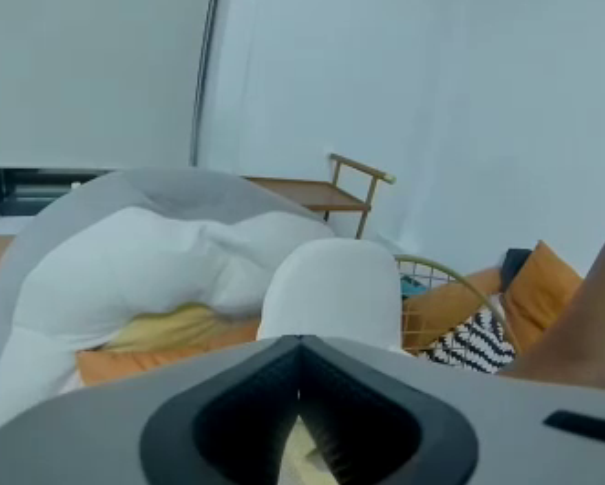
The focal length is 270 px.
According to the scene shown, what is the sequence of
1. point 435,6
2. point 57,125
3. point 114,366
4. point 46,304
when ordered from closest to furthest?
point 46,304, point 114,366, point 57,125, point 435,6

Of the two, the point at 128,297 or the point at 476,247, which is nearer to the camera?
the point at 128,297

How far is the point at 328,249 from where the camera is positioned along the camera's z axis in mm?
401

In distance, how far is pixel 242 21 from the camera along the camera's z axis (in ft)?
2.350

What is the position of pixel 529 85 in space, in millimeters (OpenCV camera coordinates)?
(967, -616, 847)

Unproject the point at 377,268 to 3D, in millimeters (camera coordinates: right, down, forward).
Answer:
(125, 45, 459)

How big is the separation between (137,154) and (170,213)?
30.44 inches

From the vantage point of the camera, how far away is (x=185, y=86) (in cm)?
89.7

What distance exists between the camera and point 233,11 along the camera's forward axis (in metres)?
0.687

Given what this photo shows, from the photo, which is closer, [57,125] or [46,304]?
[46,304]

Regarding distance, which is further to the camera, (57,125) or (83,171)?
(83,171)

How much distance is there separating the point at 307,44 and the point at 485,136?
883mm

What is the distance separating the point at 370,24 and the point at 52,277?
1315mm

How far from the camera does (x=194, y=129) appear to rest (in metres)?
0.988

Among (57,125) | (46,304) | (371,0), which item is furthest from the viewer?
(371,0)

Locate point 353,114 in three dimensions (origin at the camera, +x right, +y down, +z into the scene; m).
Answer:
(0.232, -0.560, 1.118)

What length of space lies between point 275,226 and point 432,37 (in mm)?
1379

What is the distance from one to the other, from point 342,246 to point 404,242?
3.991 feet

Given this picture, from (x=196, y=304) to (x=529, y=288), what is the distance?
1026mm

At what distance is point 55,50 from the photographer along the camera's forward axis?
0.600m

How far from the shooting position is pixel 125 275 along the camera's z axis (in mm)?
336

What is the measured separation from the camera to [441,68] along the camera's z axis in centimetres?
114.2

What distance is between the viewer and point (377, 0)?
0.879 meters
